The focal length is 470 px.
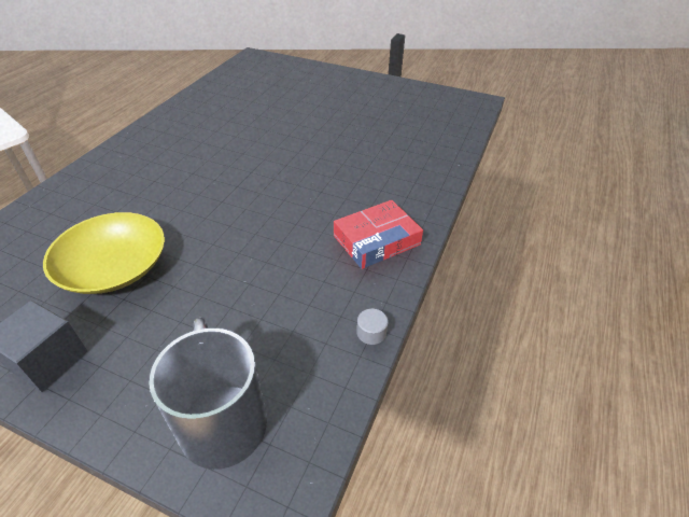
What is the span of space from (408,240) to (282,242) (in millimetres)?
157

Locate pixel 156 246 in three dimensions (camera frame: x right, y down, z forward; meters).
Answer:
(-0.225, -0.015, 0.561)

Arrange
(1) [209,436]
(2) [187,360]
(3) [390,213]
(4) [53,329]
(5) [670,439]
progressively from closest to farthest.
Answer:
(1) [209,436]
(2) [187,360]
(4) [53,329]
(3) [390,213]
(5) [670,439]

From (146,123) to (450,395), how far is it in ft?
3.766

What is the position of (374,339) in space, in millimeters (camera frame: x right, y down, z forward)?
(30, 83, 477)

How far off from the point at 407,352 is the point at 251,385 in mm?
1269

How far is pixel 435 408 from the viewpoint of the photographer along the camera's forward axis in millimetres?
1430

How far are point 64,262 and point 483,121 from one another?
2.212ft

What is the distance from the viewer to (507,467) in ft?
4.290

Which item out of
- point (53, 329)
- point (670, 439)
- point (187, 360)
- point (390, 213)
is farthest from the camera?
point (670, 439)

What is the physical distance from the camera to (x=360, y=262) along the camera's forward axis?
1.821ft

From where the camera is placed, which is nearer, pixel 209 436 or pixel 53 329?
pixel 209 436

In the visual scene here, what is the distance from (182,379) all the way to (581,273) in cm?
179.6

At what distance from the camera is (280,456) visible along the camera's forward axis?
0.402 meters

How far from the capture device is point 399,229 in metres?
0.572

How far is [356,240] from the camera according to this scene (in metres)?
0.557

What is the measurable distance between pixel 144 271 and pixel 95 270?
3.04 inches

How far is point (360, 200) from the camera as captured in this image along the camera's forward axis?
0.653m

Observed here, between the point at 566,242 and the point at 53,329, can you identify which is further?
the point at 566,242

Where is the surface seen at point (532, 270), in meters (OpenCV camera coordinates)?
(0.740, 0.049, 1.847)

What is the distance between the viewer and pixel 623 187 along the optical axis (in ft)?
7.362

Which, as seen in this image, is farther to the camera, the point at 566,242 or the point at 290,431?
the point at 566,242

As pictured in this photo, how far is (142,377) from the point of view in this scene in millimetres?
454
